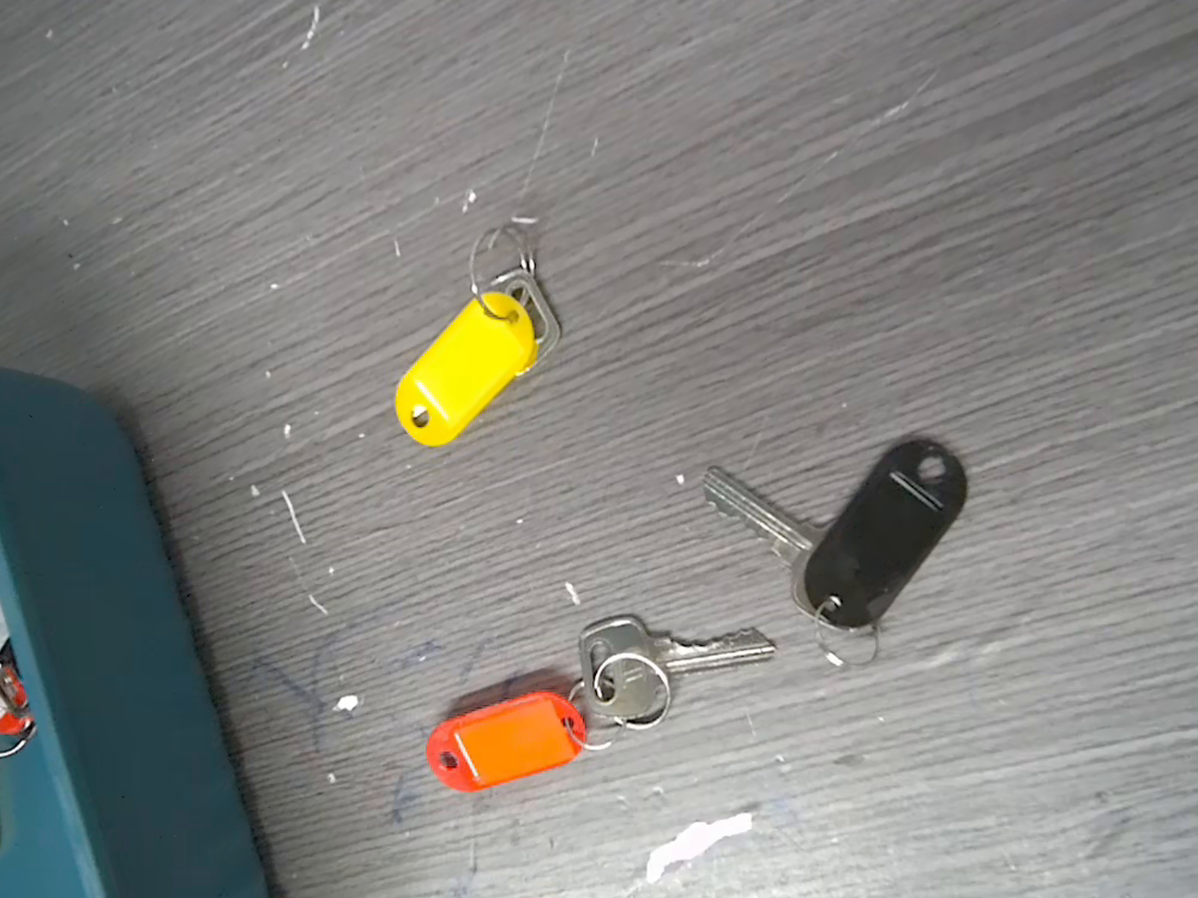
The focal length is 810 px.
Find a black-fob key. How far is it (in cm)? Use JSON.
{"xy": [883, 534], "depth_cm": 20.2}
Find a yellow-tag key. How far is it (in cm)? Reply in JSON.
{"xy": [499, 335], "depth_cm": 22.3}
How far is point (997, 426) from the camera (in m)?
0.196
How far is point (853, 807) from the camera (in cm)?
21.0
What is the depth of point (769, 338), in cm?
21.0
